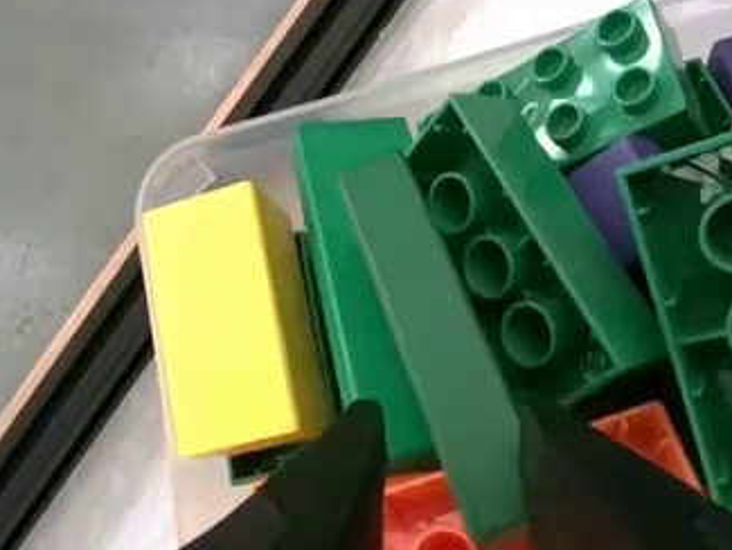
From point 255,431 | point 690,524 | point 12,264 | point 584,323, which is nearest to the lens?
point 690,524

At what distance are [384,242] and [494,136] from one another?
0.032 m

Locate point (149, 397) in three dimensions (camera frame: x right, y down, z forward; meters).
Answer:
(-0.074, 0.042, 0.246)

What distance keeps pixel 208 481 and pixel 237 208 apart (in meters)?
0.066

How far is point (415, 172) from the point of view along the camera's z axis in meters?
0.157

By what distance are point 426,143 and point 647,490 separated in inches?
3.84

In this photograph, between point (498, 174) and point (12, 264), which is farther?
point (12, 264)

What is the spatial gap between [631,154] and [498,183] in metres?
0.029

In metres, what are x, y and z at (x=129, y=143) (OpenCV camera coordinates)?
(-0.409, -0.227, 1.271)

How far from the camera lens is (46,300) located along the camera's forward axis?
1247mm

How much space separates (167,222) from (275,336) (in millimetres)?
41

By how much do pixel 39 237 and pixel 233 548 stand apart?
1.342m

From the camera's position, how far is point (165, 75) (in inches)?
50.01

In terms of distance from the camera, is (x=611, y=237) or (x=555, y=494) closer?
(x=555, y=494)

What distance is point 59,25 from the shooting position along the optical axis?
4.471ft

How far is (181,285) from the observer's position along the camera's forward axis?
0.569ft

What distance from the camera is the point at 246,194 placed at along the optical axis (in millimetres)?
174

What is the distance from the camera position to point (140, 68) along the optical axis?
1.296 meters

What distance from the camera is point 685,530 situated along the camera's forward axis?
0.215ft

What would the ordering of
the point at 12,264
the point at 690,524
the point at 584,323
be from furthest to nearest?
1. the point at 12,264
2. the point at 584,323
3. the point at 690,524

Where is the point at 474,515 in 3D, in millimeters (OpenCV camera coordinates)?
(18, 39, 118)

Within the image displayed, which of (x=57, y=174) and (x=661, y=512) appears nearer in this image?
(x=661, y=512)

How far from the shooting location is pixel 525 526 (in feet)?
0.383
